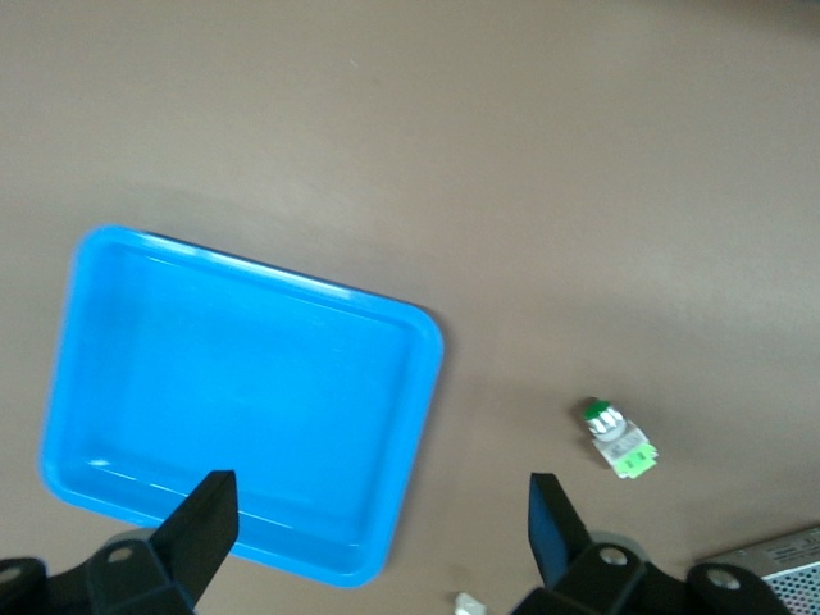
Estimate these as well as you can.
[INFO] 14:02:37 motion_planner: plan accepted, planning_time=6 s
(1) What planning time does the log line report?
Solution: 6 s
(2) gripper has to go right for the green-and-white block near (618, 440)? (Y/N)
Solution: Y
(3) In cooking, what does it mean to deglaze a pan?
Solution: It means adding liquid to a hot pan in order to loosen and dissolve the browned residue on its base.
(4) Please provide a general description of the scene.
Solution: An empty blue rectangular tray rests on a plain beige-grey surface, with a small green, white and silver component lying to its right. Two black gripper fingers extend into view from the bottom edge. A perforated metal object is partly visible in the lower right corner, and a small white item lies near the bottom edge.
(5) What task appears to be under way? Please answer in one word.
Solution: Picking
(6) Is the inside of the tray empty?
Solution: Yes, the tray contains no objects.
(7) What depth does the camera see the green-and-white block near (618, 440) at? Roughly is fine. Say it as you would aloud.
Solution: four hundred ten millimetres
